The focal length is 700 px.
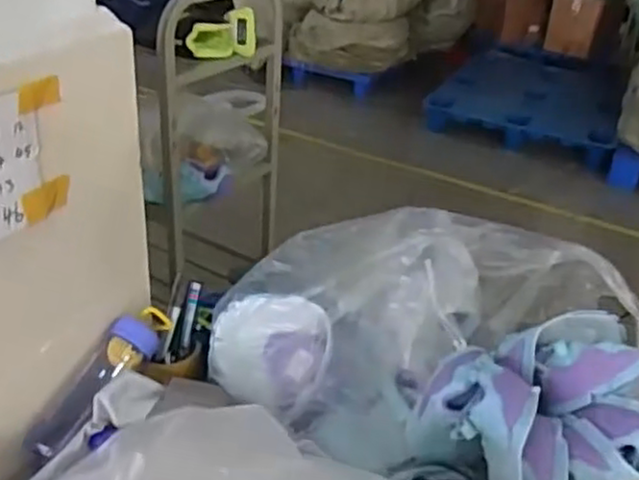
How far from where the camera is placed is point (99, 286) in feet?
2.624

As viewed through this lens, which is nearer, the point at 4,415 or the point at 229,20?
the point at 4,415

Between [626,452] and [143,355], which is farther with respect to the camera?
[143,355]

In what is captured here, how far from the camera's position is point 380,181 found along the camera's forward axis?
2887 millimetres

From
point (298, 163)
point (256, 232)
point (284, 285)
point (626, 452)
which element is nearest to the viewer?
point (626, 452)

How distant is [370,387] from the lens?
824 millimetres

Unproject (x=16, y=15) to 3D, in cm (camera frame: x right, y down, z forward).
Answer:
(-26.7, -19.8, 62.3)

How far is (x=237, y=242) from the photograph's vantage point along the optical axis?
145.3 centimetres

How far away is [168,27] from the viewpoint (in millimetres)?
1039

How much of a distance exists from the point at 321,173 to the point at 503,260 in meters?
1.862

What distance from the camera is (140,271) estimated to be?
86.0cm

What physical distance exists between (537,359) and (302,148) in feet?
6.378

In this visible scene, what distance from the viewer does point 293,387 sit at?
833mm

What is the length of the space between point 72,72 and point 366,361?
453mm

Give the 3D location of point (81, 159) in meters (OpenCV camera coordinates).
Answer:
(-0.246, -0.083, 0.727)

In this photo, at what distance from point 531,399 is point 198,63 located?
766 mm

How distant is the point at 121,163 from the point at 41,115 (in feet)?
0.418

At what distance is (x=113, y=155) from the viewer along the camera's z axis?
765 mm

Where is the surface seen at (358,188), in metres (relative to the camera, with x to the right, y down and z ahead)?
(0.159, -0.209, 2.837)

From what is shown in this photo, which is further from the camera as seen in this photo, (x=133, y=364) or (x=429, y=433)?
(x=133, y=364)

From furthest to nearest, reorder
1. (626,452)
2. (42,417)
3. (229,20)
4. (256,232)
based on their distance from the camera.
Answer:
1. (256,232)
2. (229,20)
3. (42,417)
4. (626,452)

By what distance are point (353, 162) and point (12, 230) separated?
7.113 feet

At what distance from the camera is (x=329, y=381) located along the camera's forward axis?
80.0cm
